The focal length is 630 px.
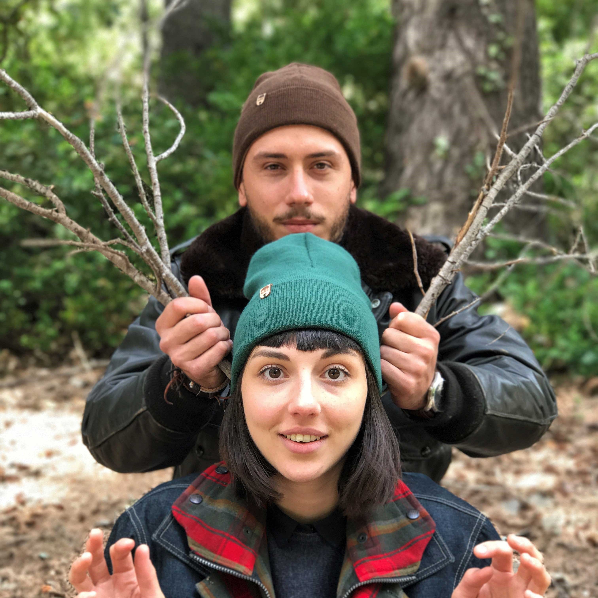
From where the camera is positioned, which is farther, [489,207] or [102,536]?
[489,207]

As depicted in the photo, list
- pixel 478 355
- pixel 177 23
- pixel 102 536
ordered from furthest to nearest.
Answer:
1. pixel 177 23
2. pixel 478 355
3. pixel 102 536

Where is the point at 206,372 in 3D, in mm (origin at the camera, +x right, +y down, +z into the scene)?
(-279, 223, 1919)

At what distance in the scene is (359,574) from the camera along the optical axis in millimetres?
1768

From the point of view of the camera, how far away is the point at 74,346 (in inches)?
234

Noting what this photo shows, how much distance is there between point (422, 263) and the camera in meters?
2.46

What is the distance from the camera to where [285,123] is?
2.54 m

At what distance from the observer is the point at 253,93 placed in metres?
2.80

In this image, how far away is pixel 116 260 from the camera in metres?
1.99

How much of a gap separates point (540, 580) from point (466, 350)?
106 centimetres

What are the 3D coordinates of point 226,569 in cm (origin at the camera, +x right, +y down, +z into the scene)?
(-20, 75, 175)

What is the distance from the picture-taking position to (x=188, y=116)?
21.6 ft

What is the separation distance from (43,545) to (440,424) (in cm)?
238

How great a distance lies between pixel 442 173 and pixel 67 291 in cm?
347

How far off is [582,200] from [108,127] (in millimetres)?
4563

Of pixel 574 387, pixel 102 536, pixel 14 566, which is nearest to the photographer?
pixel 102 536

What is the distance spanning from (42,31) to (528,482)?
841cm

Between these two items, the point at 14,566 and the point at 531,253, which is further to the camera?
the point at 531,253

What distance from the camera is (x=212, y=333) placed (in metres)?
1.88

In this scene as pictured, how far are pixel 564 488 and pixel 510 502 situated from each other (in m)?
0.41

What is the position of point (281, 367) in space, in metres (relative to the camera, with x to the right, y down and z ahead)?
(-0.05, 0.19, 1.73)

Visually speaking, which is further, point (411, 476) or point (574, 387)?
point (574, 387)

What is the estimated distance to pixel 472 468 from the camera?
14.9ft
